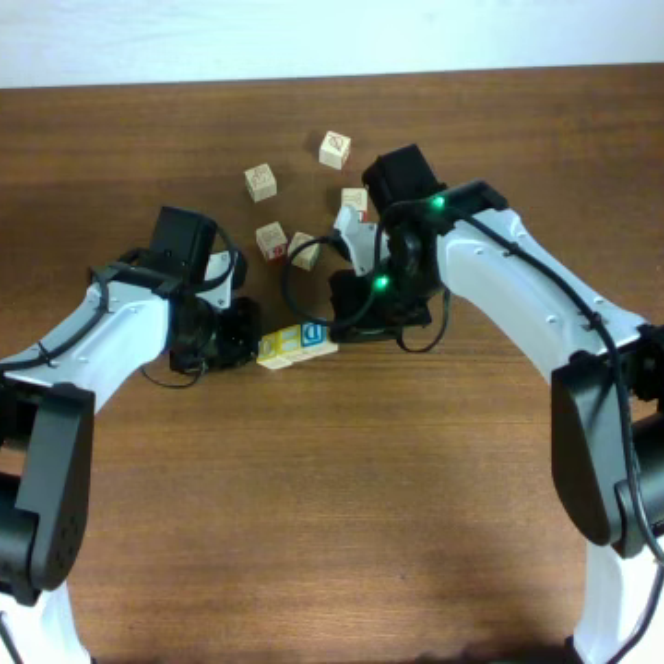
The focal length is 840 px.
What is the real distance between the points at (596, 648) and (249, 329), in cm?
42.0
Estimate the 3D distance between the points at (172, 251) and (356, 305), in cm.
18.2
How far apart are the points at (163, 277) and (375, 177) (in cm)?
21.6
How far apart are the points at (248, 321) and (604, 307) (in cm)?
39.0
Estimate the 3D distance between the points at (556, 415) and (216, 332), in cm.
38.6
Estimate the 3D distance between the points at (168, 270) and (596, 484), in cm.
41.3
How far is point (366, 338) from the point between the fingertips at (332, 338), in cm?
9.1
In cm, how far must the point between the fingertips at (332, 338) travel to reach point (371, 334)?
9.8
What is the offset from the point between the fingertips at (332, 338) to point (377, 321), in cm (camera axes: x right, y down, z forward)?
3.9, -1.7, -9.4
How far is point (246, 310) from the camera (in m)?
0.850
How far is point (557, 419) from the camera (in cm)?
52.3
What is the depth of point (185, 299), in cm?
70.1
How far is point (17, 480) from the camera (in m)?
0.516
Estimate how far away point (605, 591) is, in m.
0.608
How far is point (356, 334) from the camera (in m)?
0.798
